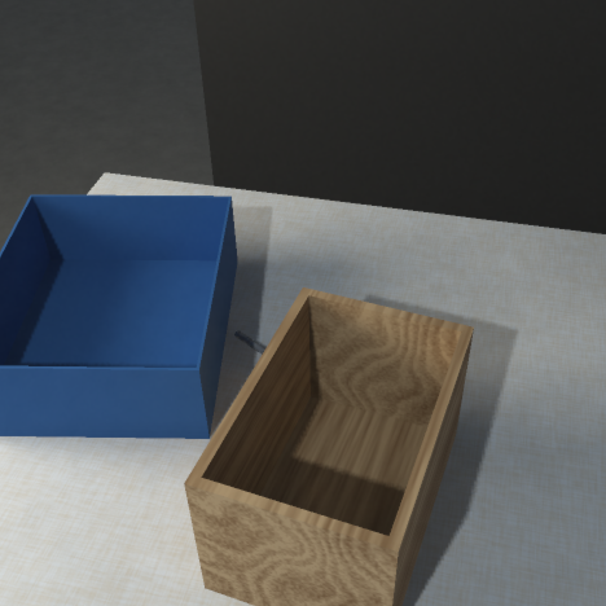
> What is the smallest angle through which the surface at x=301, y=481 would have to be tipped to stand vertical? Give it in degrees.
90
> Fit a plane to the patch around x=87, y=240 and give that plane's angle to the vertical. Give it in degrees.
0
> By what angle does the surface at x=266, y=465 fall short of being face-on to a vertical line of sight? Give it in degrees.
90
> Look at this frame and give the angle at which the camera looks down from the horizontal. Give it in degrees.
41
